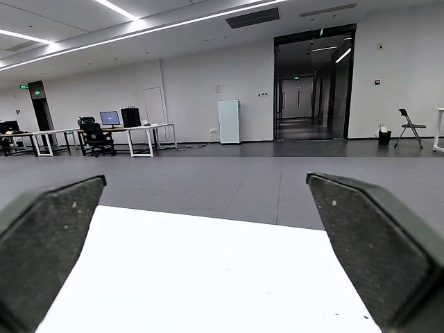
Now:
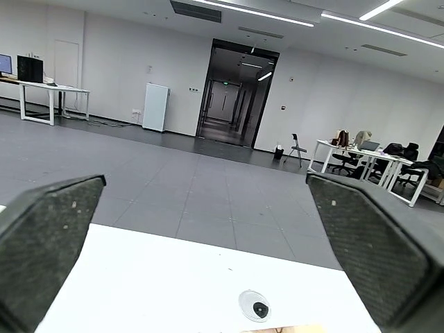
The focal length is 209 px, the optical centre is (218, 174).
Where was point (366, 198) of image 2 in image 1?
on the gripper
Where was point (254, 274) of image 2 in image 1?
hidden
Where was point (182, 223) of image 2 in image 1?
hidden
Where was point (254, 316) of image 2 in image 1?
hidden
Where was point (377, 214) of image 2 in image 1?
on the gripper
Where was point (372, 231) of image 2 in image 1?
on the gripper
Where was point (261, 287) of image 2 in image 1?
hidden
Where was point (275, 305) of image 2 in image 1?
hidden
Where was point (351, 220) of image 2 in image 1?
on the gripper
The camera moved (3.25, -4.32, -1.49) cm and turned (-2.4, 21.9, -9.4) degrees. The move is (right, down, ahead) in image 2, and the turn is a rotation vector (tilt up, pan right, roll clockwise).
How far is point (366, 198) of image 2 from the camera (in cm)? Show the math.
Match in image 1: it moves with the camera, so can't triangulate
Estimated depth ≈ 6.4 cm
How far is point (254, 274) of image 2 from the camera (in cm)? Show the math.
Match in image 1: hidden, so can't triangulate
Estimated depth ≈ 43.9 cm
